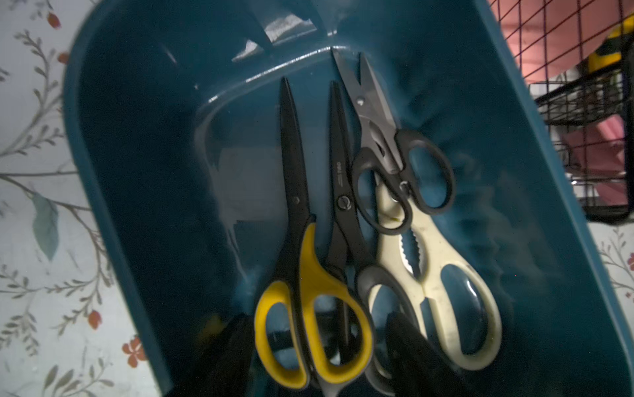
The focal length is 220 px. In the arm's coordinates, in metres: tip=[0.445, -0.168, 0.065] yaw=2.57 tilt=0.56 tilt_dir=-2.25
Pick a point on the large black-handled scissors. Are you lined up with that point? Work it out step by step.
Large black-handled scissors: at (388, 144)
Going straight down, the gripper lands at: (313, 301)
Gap right in the picture ≈ 0.048 m
Gap up in the picture ≈ 0.084 m
Picture right, in the arm's axes = (cos(yaw), sin(yaw)) = (cos(2.57), sin(2.57)) = (-0.841, 0.541)
Picture up, in the arm's axes = (-sin(yaw), cos(yaw)) = (-0.541, -0.841)
Move = gap right · picture right + gap up · picture up = 0.048 · (-0.841, 0.541) + 0.084 · (-0.541, -0.841) = (-0.086, -0.045) m
Target = tip + move = (0.445, -0.168) + (-0.086, -0.045) = (0.359, -0.213) m
Length of the move = √((-0.086)² + (-0.045)²) = 0.097 m
Lined up (within 0.02 m)? 0.097 ≥ 0.02, so no
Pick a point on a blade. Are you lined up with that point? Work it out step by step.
Blade: at (296, 184)
Going straight down, the gripper lands at: (313, 301)
Gap right in the picture ≈ -0.009 m
Gap up in the picture ≈ 0.062 m
Picture right, in the arm's axes = (cos(yaw), sin(yaw)) = (cos(2.57), sin(2.57)) = (-0.841, 0.541)
Picture up, in the arm's axes = (-sin(yaw), cos(yaw)) = (-0.541, -0.841)
Move = gap right · picture right + gap up · picture up = -0.009 · (-0.841, 0.541) + 0.062 · (-0.541, -0.841) = (-0.026, -0.057) m
Target = tip + move = (0.445, -0.168) + (-0.026, -0.057) = (0.419, -0.225) m
Length of the move = √((-0.026)² + (-0.057)²) = 0.063 m
Lined up (within 0.02 m)? 0.063 ≥ 0.02, so no
